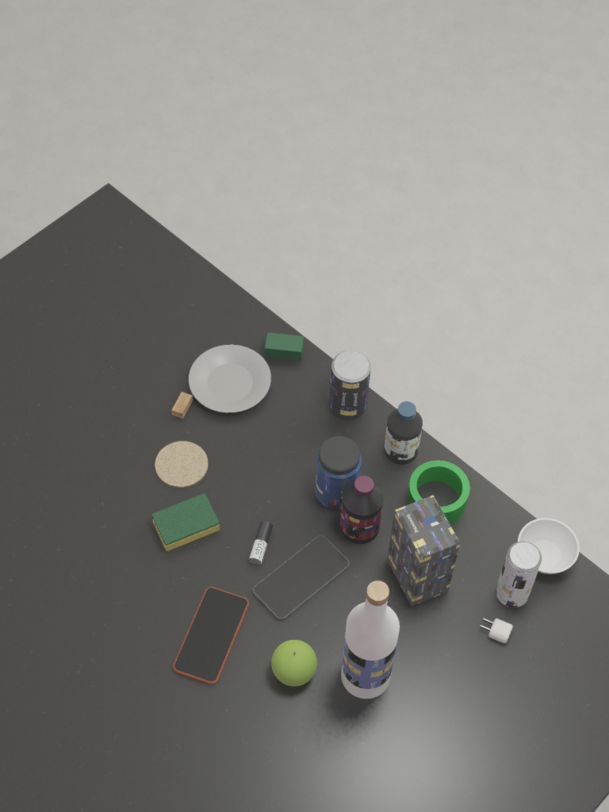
Operator: How far is the coaster near column 181, row 464 located from the box near column 423, row 549?
Robot: 0.48 metres.
Operator: depth from camera for the box near column 423, row 549
Robot: 2.00 metres.
Operator: distance camera the bottle near column 361, row 511
Robot: 2.11 metres.
Operator: Find the depth of the coaster near column 181, row 464.
Robot: 2.26 metres.
